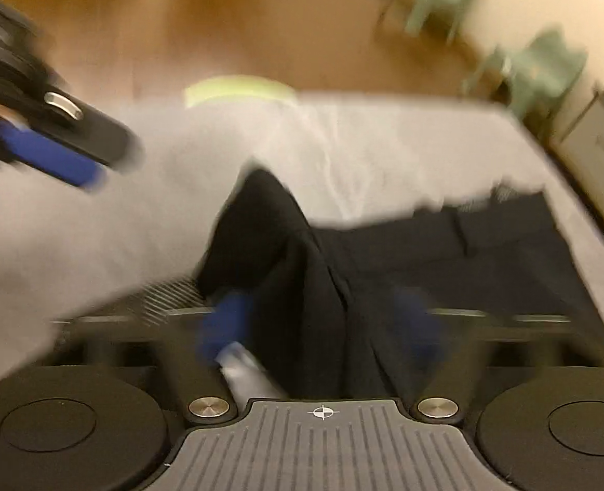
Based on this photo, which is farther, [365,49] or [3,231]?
[365,49]

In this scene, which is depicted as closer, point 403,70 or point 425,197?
point 425,197

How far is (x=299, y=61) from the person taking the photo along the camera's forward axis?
128.8cm

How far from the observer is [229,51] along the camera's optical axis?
1.230 m

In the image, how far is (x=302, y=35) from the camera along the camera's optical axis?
55.39 inches

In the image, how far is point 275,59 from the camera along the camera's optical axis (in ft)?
4.142

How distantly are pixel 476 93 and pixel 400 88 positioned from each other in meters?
0.448

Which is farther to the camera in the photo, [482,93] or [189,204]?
[482,93]

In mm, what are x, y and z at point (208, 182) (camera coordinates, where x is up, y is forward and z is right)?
(38, 232, -58)

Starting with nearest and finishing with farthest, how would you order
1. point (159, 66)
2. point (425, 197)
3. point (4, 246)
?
point (4, 246)
point (425, 197)
point (159, 66)

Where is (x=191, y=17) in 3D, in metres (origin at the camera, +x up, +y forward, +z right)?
(0.892, 1.317, -0.457)

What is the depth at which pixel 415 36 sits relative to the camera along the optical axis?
1.731 metres

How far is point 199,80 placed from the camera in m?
1.102

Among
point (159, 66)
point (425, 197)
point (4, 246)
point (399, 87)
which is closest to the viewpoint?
point (4, 246)

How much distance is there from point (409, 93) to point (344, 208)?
128.7cm

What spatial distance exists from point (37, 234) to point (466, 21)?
218.1 cm

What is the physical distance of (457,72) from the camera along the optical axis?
1618 millimetres

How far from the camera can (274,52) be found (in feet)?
4.224

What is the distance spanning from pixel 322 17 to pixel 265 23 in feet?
1.051

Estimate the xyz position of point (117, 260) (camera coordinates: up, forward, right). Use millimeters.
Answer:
(-9, 195, -100)

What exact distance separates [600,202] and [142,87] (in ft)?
4.955

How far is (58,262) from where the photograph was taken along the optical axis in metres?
0.187

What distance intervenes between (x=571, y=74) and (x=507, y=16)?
0.531 metres
